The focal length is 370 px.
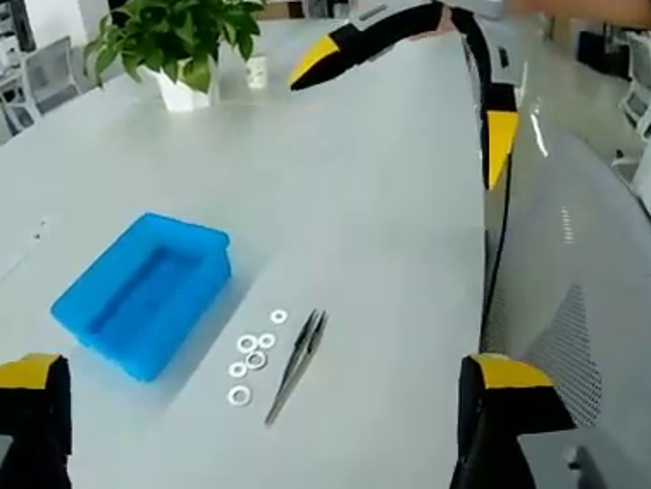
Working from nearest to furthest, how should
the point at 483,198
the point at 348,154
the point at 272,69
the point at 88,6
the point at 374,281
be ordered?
the point at 374,281, the point at 483,198, the point at 348,154, the point at 272,69, the point at 88,6

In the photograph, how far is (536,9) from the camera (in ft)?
0.766

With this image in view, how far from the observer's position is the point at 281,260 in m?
0.399

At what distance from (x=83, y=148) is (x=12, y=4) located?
5559 millimetres

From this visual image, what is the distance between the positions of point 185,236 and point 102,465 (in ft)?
0.836

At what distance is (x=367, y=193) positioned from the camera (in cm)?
48.5

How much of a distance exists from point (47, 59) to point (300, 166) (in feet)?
7.816

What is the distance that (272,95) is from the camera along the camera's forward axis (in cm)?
77.3

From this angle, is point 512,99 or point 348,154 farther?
point 348,154

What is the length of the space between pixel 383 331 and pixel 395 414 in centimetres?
8.3

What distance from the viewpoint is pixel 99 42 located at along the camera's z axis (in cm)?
55.4

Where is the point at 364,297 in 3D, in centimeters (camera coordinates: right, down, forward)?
(3.9, 5.2, 36.0)

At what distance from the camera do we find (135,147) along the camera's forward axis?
61.8 cm

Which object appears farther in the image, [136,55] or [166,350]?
[136,55]

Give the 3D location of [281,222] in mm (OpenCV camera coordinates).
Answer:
(-54, -26, 446)

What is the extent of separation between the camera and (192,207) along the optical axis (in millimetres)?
474

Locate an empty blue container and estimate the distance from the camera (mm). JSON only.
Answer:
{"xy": [143, 290], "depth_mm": 361}

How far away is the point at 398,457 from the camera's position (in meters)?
0.243
